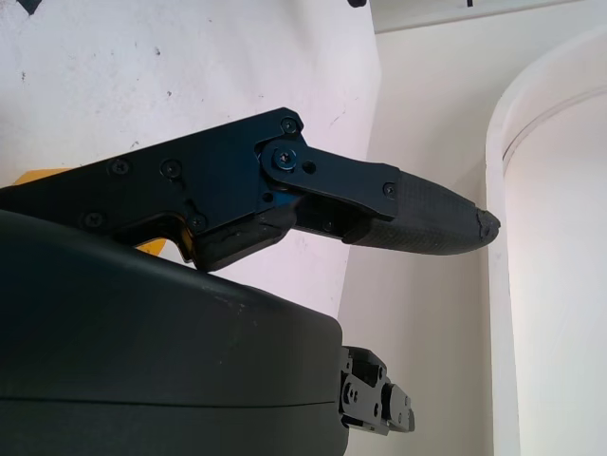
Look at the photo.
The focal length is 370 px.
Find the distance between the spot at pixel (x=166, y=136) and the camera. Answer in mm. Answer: approx. 255 millimeters
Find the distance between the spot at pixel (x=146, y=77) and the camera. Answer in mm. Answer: approx. 235 millimeters
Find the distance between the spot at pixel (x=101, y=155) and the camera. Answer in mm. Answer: approx. 206 millimeters
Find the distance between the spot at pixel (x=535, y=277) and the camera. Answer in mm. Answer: approx. 788 millimeters
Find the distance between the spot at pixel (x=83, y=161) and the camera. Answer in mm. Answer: approx. 197 millimeters
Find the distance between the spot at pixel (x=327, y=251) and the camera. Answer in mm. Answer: approx. 576 millimeters
